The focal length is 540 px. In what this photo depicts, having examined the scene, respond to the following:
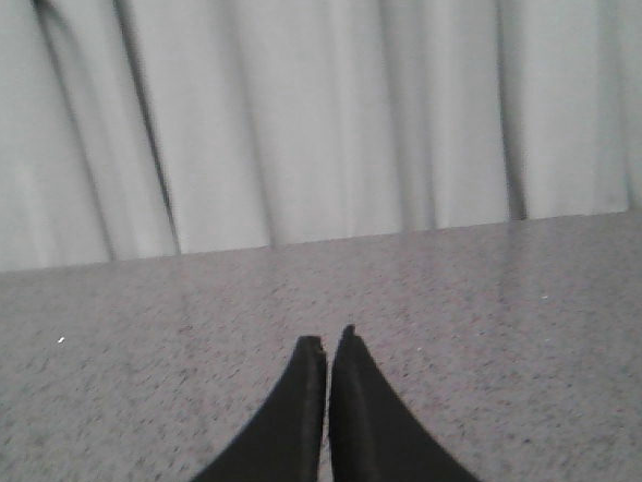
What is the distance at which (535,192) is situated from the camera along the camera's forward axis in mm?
641

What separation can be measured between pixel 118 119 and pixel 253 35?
6.48 inches

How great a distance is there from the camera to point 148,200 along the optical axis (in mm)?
581

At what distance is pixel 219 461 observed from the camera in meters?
0.070

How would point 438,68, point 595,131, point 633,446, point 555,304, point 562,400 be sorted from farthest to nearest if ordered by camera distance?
point 595,131 > point 438,68 > point 555,304 > point 562,400 > point 633,446

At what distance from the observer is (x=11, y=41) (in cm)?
51.2

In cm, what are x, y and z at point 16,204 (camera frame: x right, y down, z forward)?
(-31.8, -3.9, 57.2)

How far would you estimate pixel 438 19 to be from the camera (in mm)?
554

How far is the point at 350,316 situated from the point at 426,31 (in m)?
0.319

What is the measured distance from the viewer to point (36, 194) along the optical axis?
22.14 inches

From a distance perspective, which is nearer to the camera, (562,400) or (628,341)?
(562,400)

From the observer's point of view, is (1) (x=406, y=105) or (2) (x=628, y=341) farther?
(1) (x=406, y=105)

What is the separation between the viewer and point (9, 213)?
575 mm

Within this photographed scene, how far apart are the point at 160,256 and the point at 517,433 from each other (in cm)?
42.5

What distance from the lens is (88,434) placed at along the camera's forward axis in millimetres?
338

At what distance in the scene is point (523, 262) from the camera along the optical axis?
53.4cm

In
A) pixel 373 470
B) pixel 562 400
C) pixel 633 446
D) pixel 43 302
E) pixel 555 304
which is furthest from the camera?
pixel 43 302

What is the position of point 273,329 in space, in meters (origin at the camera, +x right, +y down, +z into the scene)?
(-0.039, 0.072, 0.441)

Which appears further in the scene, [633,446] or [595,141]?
[595,141]

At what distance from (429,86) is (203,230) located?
0.298 meters

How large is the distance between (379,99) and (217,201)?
20.9 cm

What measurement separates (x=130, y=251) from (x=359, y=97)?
306 mm

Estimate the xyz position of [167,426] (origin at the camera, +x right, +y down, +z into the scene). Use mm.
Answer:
(-94, 114, 338)
